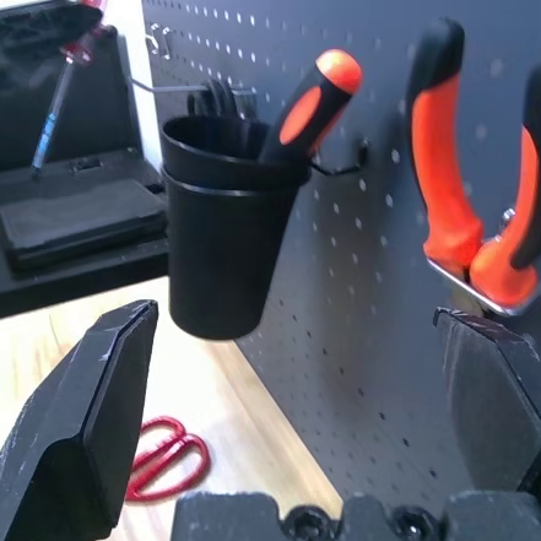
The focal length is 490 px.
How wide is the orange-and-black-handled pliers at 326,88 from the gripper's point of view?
0.023 m
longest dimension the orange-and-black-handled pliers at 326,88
0.058 m
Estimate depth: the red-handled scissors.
0.457 m
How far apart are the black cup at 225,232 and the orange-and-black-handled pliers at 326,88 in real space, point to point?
0.086 m
